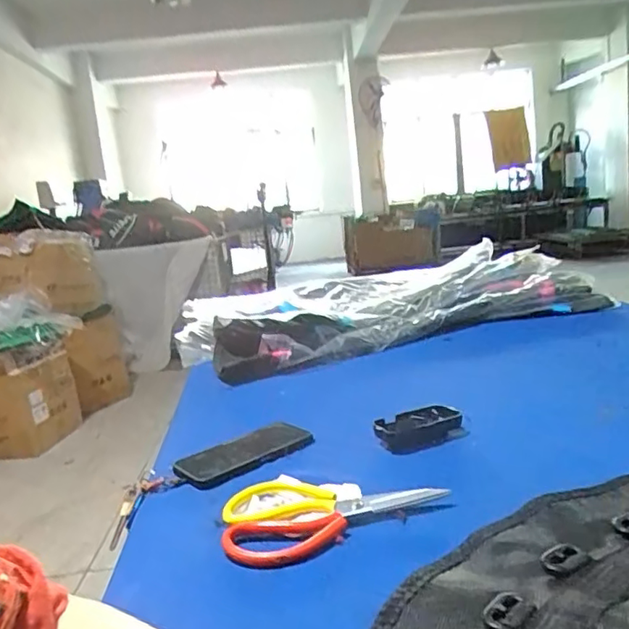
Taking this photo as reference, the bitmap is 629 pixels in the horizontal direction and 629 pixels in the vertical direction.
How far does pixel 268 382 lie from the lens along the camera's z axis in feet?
3.42

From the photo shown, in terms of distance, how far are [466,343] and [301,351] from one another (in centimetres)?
35.6

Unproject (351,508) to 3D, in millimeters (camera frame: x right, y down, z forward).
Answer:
(35, 182, 533)

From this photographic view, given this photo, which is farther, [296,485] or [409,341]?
[409,341]

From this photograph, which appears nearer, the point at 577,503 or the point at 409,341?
the point at 577,503

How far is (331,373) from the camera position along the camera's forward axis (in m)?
1.06

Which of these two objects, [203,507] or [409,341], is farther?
[409,341]

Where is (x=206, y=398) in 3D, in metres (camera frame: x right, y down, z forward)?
(-0.196, 0.154, 1.035)

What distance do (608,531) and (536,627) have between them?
5.50 inches

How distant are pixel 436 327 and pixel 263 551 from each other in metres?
0.81

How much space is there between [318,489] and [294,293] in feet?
3.08

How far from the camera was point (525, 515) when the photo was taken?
19.96 inches

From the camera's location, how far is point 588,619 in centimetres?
37.3

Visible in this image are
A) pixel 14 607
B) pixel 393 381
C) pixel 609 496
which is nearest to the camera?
pixel 14 607

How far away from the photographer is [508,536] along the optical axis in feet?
1.58

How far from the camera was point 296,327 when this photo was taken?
1113 mm

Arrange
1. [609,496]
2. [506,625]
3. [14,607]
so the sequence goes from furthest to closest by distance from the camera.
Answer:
1. [609,496]
2. [506,625]
3. [14,607]

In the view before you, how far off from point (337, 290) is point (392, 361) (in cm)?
43.7

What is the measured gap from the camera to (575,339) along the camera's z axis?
1.09 metres

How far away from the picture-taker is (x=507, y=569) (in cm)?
43.8

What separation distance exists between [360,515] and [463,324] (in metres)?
0.78

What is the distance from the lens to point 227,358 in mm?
1195

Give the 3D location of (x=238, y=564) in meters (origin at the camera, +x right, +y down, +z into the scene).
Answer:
(-0.065, 0.213, 0.486)
